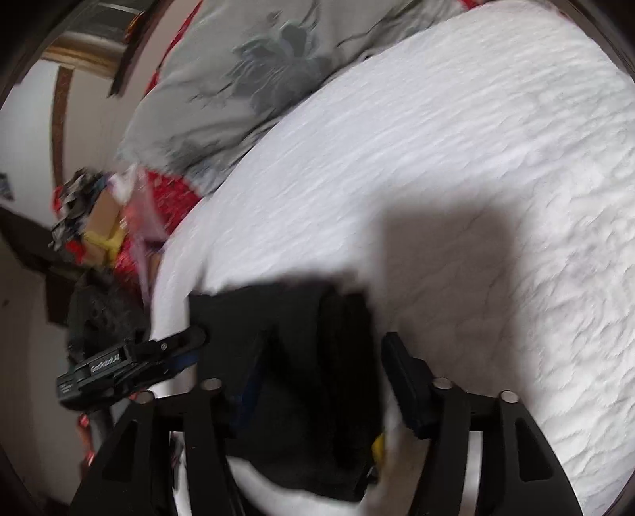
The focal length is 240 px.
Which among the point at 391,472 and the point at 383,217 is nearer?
the point at 391,472

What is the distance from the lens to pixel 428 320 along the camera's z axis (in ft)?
0.366

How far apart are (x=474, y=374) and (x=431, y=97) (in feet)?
0.628

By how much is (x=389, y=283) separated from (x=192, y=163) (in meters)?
0.489

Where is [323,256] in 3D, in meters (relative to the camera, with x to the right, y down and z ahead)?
(0.000, -0.011, 0.173)

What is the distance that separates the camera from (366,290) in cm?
14.2

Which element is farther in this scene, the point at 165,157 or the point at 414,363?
the point at 165,157

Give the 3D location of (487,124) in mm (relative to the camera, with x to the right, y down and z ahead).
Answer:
(103, -93, 106)

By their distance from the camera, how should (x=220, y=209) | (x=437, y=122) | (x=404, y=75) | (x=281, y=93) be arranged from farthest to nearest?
1. (x=220, y=209)
2. (x=281, y=93)
3. (x=404, y=75)
4. (x=437, y=122)

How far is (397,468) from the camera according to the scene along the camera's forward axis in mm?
94

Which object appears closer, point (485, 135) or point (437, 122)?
point (485, 135)

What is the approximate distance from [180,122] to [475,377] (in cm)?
48.8

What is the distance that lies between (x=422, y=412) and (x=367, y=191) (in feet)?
0.460

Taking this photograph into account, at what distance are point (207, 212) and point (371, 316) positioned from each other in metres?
0.413

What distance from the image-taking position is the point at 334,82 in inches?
10.32

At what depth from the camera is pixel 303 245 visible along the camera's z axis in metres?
0.191

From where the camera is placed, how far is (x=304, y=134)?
0.251 meters

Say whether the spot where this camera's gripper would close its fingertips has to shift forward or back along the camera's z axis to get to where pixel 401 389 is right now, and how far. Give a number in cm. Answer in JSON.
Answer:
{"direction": "back", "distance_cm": 5.0}

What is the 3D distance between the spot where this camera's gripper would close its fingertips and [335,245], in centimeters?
6.8

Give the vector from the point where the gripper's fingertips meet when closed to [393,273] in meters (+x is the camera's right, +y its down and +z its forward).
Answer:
(0.038, -0.036, 0.003)

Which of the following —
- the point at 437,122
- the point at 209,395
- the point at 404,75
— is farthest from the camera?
the point at 404,75

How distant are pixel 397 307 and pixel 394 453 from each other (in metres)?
0.081

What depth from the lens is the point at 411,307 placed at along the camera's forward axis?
0.393ft

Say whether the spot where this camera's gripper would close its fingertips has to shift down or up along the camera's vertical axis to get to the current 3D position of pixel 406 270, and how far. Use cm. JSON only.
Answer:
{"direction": "up", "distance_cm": 3.8}

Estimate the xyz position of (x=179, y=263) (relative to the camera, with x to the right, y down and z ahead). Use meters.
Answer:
(-0.319, -0.021, 0.477)

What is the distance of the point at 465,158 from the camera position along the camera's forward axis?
11.5cm

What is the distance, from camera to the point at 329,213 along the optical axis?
182mm
